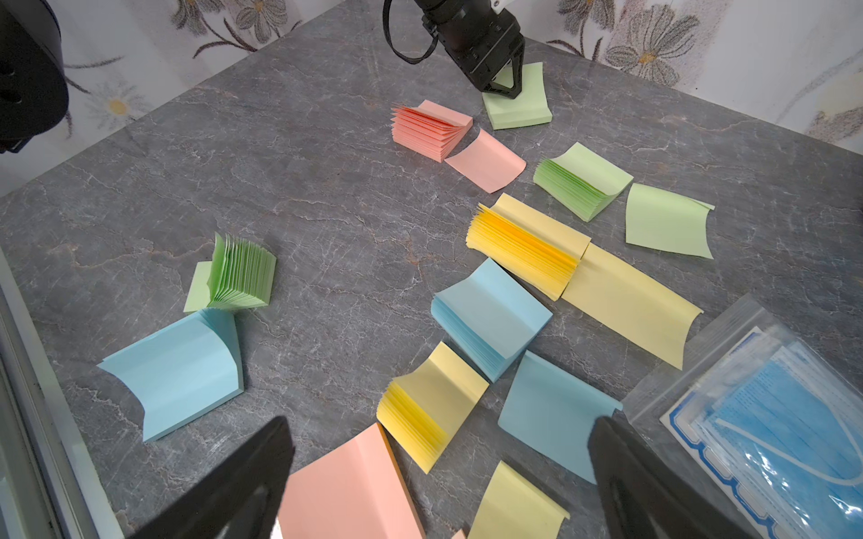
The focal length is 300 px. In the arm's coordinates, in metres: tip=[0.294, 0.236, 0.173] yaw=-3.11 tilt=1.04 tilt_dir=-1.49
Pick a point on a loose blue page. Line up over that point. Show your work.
Loose blue page: pixel (551, 409)
Going straight down, the gripper lands at: (457, 457)
Gap right in the picture ≈ 0.076 m
Gap up in the picture ≈ 0.031 m
Picture right, in the arm's axes = (cos(yaw), sin(yaw)) = (cos(-3.11), sin(-3.11)) = (-1.000, -0.032)
Picture up, in the arm's axes = (-sin(yaw), cos(yaw)) = (0.032, -1.000)
Move = gap right × picture right + gap up × picture up = 0.076 × (-1.000, -0.032) + 0.031 × (0.032, -1.000) = (-0.075, -0.033) m
New position = tip + move = (0.294, 0.236) + (-0.075, -0.033) = (0.219, 0.203) m
Distance to move = √((-0.075)² + (-0.033)²) = 0.082 m
Lined up to begin with (within 0.02 m)? 0.082 ≥ 0.02, so no
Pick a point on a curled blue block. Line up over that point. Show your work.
Curled blue block: pixel (178, 369)
Going straight down, the gripper lands at: (457, 457)
Gap right in the picture ≈ -0.237 m
Gap up in the picture ≈ 0.057 m
Picture right, in the arm's axes = (cos(yaw), sin(yaw)) = (cos(-3.11), sin(-3.11)) = (-1.000, -0.032)
Picture up, in the arm's axes = (-sin(yaw), cos(yaw)) = (0.032, -1.000)
Move = gap right × picture right + gap up × picture up = -0.237 × (-1.000, -0.032) + 0.057 × (0.032, -1.000) = (0.239, -0.049) m
New position = tip + move = (0.294, 0.236) + (0.239, -0.049) = (0.533, 0.187) m
Distance to move = √(0.239² + (-0.049)²) = 0.244 m
Lined up to begin with (within 0.02 m)? 0.244 ≥ 0.02, so no
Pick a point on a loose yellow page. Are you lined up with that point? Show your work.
Loose yellow page: pixel (509, 508)
Going straight down, the gripper lands at: (457, 457)
Gap right in the picture ≈ 0.036 m
Gap up in the picture ≈ -0.029 m
Picture right, in the arm's axes = (cos(yaw), sin(yaw)) = (cos(-3.11), sin(-3.11)) = (-1.000, -0.032)
Picture up, in the arm's axes = (-sin(yaw), cos(yaw)) = (0.032, -1.000)
Move = gap right × picture right + gap up × picture up = 0.036 × (-1.000, -0.032) + (-0.029) × (0.032, -1.000) = (-0.037, 0.028) m
New position = tip + move = (0.294, 0.236) + (-0.037, 0.028) = (0.257, 0.264) m
Distance to move = √((-0.037)² + 0.028²) = 0.046 m
Lined up (within 0.02 m)? 0.046 ≥ 0.02, so no
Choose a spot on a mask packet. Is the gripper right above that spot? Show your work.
Mask packet: pixel (769, 421)
Going straight down, the gripper lands at: (457, 457)
Gap right in the picture ≈ 0.232 m
Gap up in the picture ≈ 0.023 m
Picture right, in the arm's axes = (cos(yaw), sin(yaw)) = (cos(-3.11), sin(-3.11)) = (-1.000, -0.032)
Picture up, in the arm's axes = (-sin(yaw), cos(yaw)) = (0.032, -1.000)
Move = gap right × picture right + gap up × picture up = 0.232 × (-1.000, -0.032) + 0.023 × (0.032, -1.000) = (-0.231, -0.030) m
New position = tip + move = (0.294, 0.236) + (-0.231, -0.030) = (0.063, 0.206) m
Distance to move = √((-0.231)² + (-0.030)²) = 0.233 m
Lined up (within 0.02 m)? 0.233 ≥ 0.02, so no
